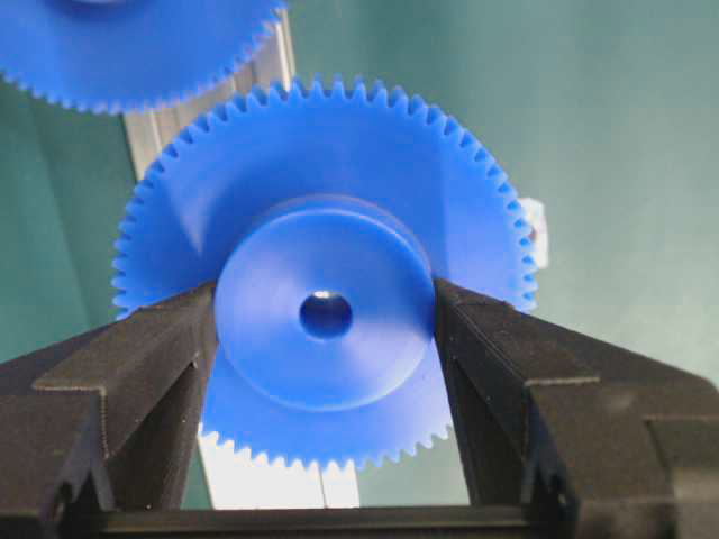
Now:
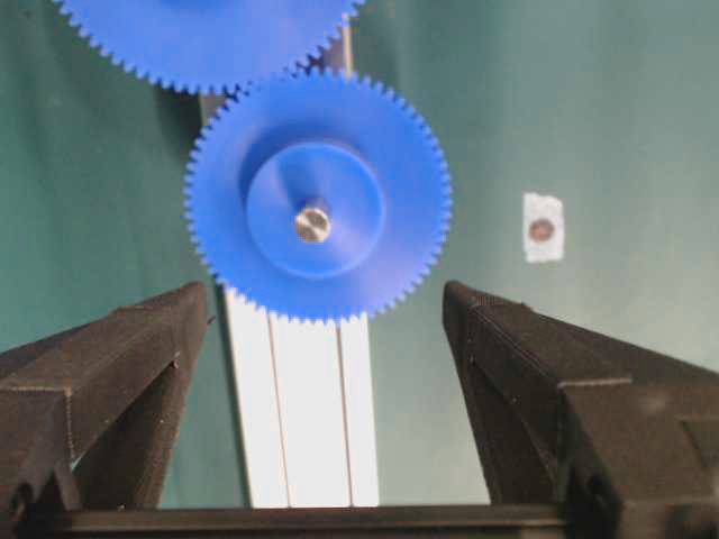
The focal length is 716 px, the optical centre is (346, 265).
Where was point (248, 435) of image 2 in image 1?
[215, 472]
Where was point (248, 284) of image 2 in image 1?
hidden
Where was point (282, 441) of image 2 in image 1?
[253, 477]
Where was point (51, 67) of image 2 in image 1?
out of view
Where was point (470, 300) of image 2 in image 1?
on the gripper
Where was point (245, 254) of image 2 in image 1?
hidden
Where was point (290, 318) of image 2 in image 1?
hidden
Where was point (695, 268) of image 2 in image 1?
[697, 266]
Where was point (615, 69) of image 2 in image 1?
[594, 50]
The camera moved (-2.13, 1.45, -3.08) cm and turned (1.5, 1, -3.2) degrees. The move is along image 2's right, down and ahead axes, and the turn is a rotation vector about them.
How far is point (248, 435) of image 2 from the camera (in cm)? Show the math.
In image 1: (215, 472)
Lens distortion: small
Corrected for the turn = (215, 472) rotated by (-1.5, -1, 3.2) degrees = (189, 485)
Shift in x = 189 - 248 = -59 px
Pixels from centre = 189 - 346 = -157 px
Depth = (focal length * move right - pixels from centre * move ahead) / shift = (716 * (-2.13) - (-157) * (-3.08)) / (-59) = (-1525.08 - 483.56) / (-59) = -2008.64 / (-59) = 34.0 cm
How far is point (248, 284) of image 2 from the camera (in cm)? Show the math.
In image 1: hidden, so can't triangulate
Depth: about 28.0 cm
